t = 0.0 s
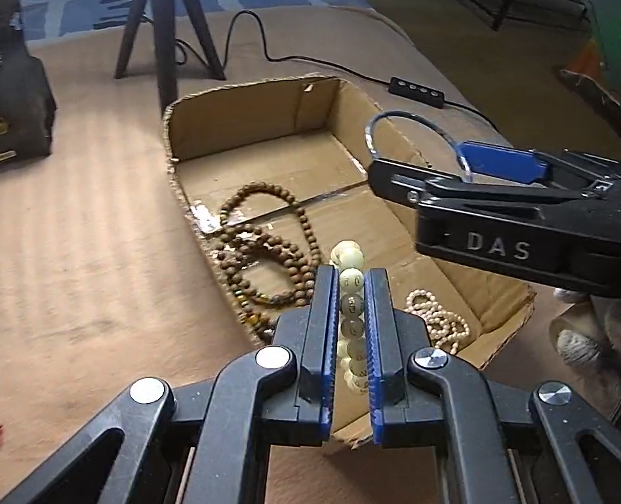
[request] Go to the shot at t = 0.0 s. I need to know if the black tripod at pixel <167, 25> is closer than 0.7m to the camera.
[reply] yes
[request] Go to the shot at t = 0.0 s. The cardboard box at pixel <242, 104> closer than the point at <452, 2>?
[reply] yes
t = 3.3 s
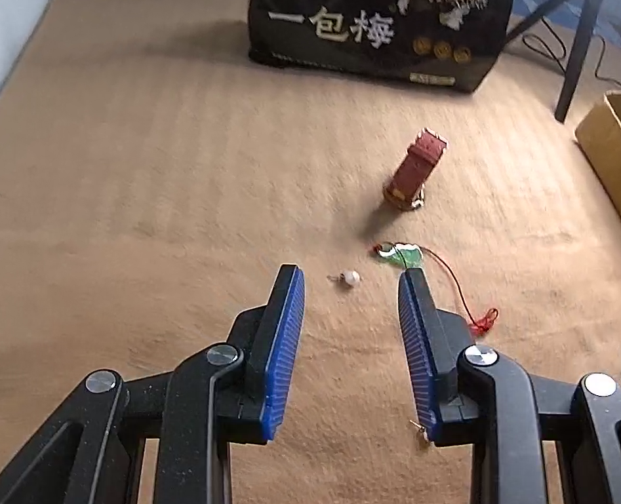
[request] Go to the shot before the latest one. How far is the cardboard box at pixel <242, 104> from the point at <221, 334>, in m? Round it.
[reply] approximately 0.18m
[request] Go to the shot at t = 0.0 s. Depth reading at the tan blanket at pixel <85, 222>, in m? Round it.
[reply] approximately 0.28m
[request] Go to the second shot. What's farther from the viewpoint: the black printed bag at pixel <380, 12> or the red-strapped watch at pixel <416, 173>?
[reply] the black printed bag
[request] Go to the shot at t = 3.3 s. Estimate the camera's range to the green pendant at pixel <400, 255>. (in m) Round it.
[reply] approximately 0.27m
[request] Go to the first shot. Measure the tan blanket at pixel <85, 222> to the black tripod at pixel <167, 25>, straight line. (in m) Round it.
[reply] approximately 0.17m
